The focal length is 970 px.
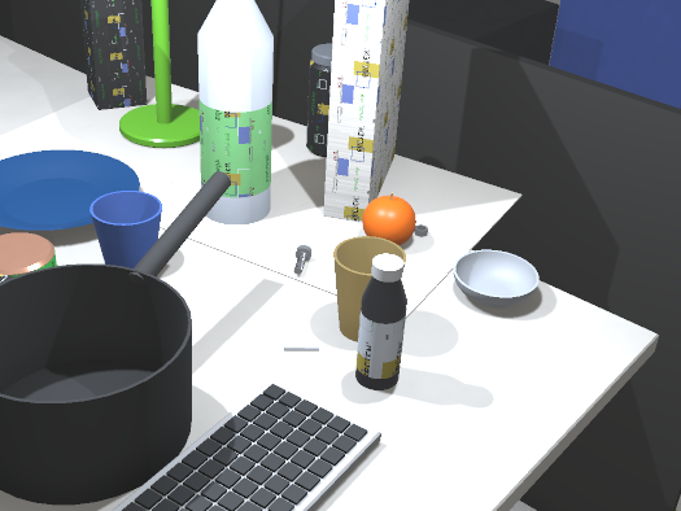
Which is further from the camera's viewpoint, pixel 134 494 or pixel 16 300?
pixel 16 300

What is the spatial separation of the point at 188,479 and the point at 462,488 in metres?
0.242

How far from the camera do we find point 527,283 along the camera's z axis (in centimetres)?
113.2

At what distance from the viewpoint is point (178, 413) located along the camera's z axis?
2.825 feet

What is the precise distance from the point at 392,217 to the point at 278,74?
0.733 meters

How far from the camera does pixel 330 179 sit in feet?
4.038

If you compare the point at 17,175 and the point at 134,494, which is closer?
the point at 134,494

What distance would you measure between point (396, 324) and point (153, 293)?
0.233 meters

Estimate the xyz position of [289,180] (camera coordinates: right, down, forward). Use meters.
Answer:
(-0.069, -0.103, 1.339)

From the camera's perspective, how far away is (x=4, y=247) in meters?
1.100

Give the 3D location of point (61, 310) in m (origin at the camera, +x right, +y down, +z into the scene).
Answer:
(-0.268, 0.053, 0.953)

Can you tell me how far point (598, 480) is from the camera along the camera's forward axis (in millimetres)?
1687

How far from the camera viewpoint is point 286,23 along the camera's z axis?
1.752 metres

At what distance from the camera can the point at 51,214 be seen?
121.9 centimetres

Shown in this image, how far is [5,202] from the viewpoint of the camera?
4.059 ft

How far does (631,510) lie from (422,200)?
741mm

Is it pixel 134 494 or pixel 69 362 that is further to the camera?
pixel 69 362
